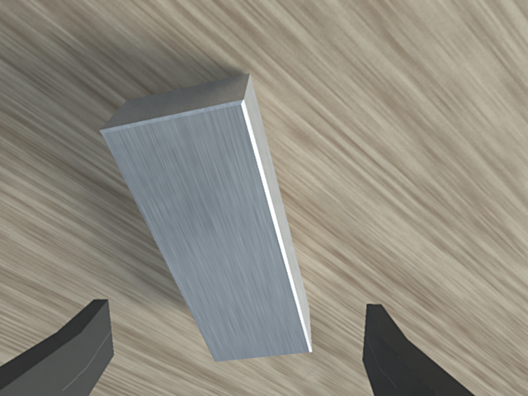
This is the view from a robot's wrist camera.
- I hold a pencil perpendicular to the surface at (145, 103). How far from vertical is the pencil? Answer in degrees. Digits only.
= 90
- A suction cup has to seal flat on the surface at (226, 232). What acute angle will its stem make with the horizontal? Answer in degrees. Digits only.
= 90
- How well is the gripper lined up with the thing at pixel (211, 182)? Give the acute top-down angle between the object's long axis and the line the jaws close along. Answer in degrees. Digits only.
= 77
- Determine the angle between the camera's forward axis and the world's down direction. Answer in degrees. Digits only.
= 34
